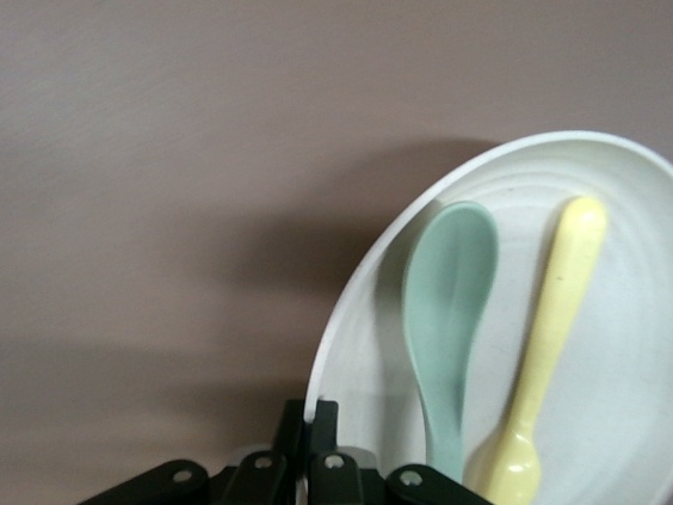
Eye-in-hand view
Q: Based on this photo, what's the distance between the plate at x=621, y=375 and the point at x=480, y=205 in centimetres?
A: 11.0
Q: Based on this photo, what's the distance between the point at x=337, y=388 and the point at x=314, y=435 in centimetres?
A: 2.4
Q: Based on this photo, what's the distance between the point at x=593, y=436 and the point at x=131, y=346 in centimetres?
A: 19.8
